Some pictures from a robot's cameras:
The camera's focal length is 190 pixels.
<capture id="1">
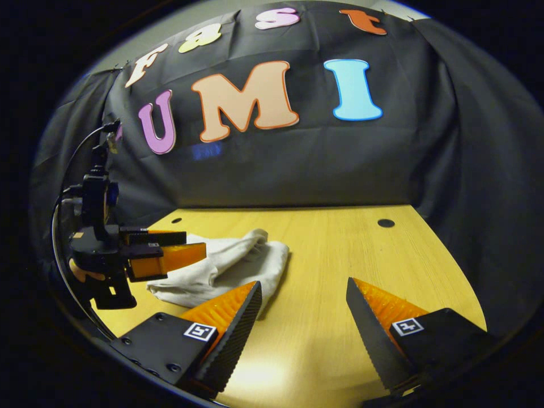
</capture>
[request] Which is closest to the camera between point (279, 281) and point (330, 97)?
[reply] point (279, 281)
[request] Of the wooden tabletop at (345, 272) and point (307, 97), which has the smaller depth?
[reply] wooden tabletop at (345, 272)
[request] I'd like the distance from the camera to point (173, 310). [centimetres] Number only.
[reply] 28.2
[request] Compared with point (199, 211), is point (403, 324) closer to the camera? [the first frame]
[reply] Yes
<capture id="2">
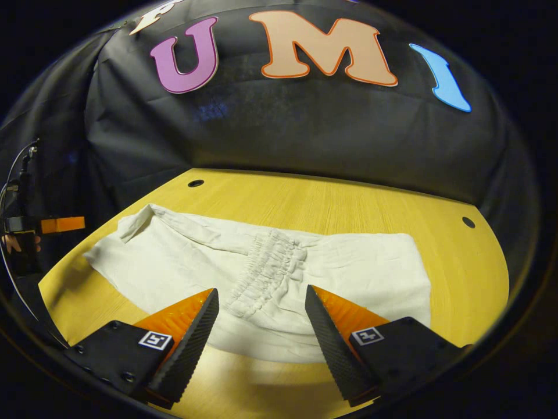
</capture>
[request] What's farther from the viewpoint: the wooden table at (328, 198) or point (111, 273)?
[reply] wooden table at (328, 198)
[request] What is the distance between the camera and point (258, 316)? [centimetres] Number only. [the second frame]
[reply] 17.2
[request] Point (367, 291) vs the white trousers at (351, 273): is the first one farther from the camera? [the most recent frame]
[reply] No
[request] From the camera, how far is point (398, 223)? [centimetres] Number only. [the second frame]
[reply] 36.8
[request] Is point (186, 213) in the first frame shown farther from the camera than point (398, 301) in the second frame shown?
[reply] Yes
